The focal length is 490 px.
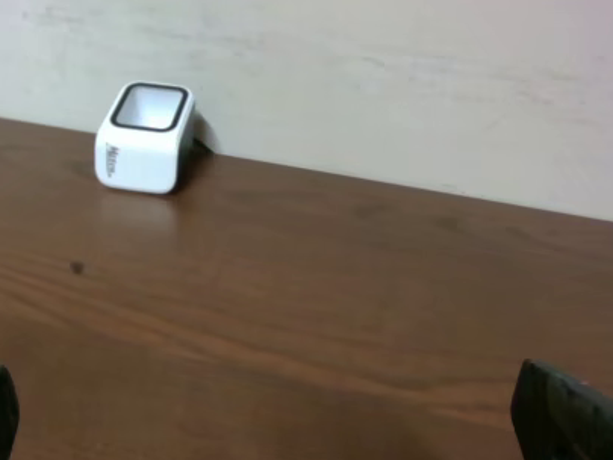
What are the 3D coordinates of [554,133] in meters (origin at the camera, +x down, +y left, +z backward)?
(-0.103, -0.265, -0.553)

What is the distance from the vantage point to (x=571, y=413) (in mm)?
78

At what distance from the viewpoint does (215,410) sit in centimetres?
28.7

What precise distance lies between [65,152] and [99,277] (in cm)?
26.6

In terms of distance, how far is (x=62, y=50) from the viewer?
0.580m

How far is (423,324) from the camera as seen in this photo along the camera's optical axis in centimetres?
38.5

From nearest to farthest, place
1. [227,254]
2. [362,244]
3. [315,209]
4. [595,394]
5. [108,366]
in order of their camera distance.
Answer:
[595,394] < [108,366] < [227,254] < [362,244] < [315,209]

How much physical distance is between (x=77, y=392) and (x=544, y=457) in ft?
0.884

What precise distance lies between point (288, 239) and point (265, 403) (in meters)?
0.194

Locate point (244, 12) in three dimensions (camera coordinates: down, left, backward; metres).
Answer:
(-0.238, 0.069, -0.533)

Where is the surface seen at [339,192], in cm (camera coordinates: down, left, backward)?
(-4.2, -3.6, -56.3)

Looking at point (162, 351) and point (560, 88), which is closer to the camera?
point (162, 351)

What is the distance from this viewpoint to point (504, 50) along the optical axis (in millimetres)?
519

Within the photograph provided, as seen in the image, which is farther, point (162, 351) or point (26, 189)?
point (26, 189)

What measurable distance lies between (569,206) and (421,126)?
0.636 ft

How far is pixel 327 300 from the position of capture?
0.394m

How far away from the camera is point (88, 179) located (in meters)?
0.515

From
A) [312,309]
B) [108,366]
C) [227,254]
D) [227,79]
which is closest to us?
[108,366]

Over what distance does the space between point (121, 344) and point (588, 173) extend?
517 millimetres

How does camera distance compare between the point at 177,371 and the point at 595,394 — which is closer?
the point at 595,394

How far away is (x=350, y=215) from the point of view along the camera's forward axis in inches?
20.47

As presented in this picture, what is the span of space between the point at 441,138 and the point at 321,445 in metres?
0.396

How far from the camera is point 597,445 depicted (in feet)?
0.238
